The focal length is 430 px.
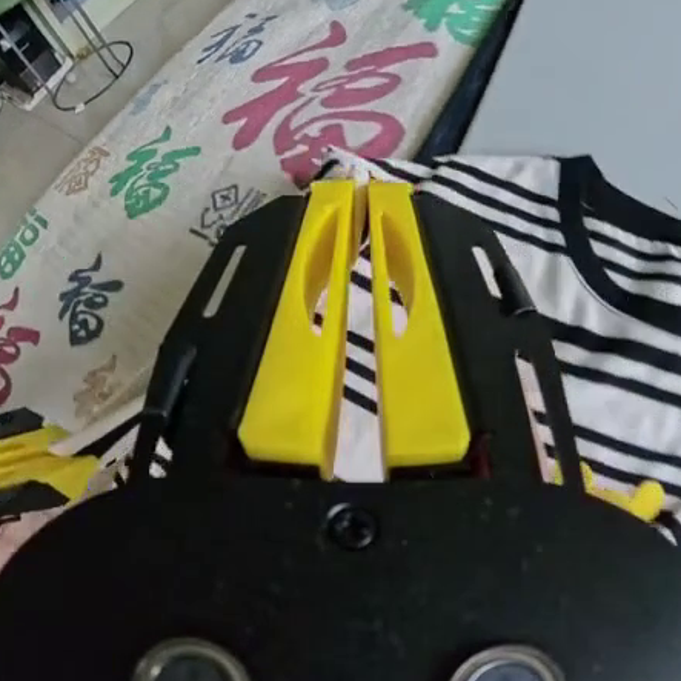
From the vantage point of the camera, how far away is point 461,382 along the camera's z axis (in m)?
0.074

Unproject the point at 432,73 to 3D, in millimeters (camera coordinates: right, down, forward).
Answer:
(119, -331, 467)

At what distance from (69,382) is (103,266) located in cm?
15.1

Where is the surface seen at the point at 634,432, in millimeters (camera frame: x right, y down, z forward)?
(218, 85, 294)

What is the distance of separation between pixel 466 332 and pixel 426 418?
19 millimetres

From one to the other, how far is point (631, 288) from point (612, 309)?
3.2 cm

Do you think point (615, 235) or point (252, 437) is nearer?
point (252, 437)

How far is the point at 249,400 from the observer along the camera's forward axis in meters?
0.074

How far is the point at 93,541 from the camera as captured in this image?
0.176ft

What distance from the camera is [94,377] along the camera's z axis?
0.458 meters

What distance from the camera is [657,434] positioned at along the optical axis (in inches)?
11.35

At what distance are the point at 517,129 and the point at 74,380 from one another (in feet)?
1.874

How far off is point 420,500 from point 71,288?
1.920 ft

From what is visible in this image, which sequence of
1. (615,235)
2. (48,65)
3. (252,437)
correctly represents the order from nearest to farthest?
(252,437) < (615,235) < (48,65)

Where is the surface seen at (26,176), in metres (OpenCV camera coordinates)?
(-1.529, -0.666, 1.679)

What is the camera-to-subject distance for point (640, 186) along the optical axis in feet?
1.112

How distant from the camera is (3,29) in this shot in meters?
1.366

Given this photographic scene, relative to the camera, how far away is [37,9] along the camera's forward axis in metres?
1.542

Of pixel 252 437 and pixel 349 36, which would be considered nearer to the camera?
pixel 252 437

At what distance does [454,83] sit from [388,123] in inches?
4.02

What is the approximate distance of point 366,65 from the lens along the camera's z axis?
1.657ft

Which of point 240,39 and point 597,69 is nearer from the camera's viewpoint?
point 597,69

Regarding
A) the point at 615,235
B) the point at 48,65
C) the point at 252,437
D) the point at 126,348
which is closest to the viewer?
the point at 252,437
